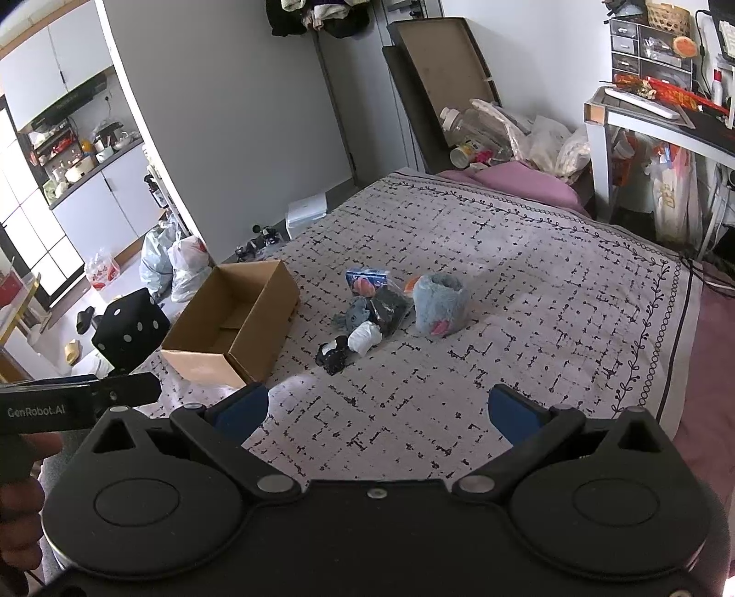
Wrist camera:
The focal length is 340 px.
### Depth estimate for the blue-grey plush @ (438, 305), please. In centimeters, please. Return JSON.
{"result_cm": 41.7}

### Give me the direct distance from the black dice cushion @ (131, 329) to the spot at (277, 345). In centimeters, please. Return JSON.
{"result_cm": 102.5}

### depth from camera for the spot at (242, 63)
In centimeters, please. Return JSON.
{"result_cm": 117.5}

